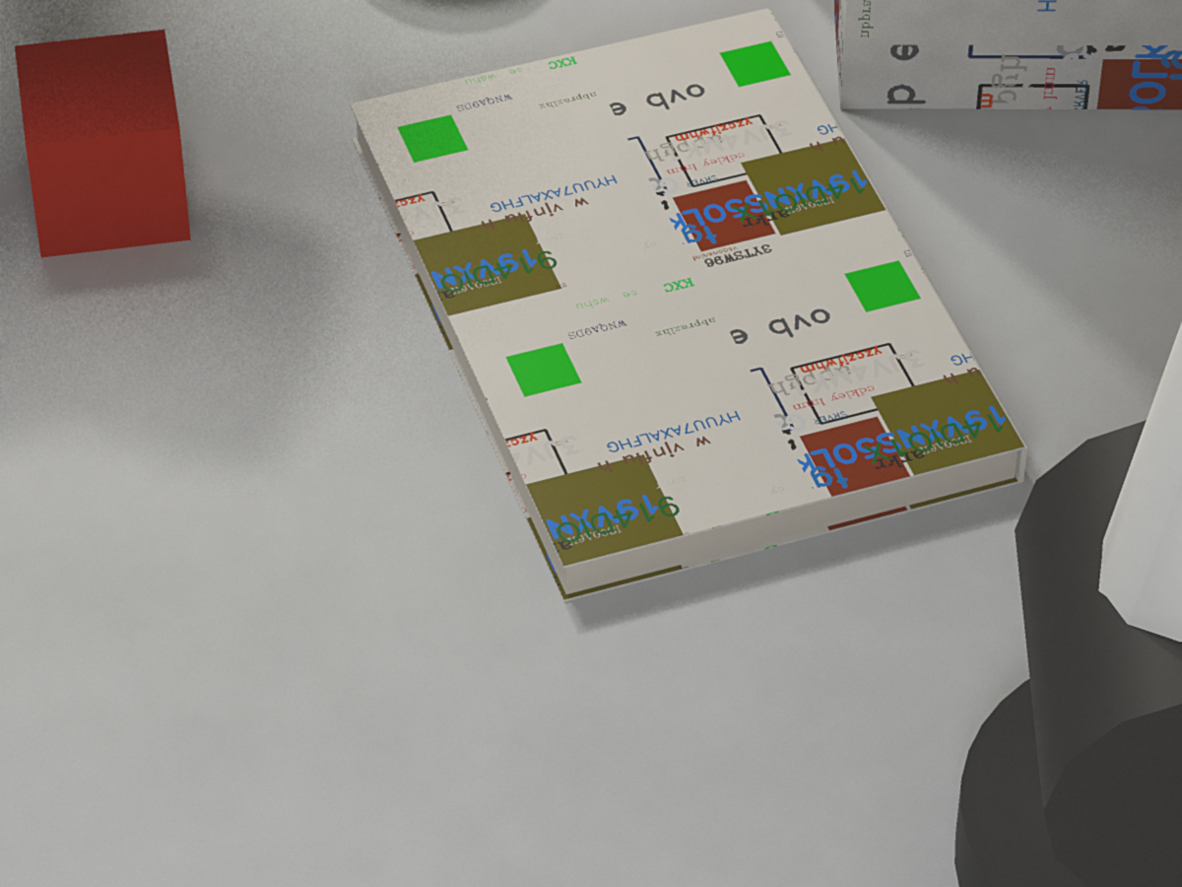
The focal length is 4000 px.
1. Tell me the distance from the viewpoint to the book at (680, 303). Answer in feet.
Approximately 4.4ft.
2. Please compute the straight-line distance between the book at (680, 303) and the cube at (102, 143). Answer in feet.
Approximately 0.7ft.
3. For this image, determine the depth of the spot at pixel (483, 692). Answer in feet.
Approximately 4.1ft.
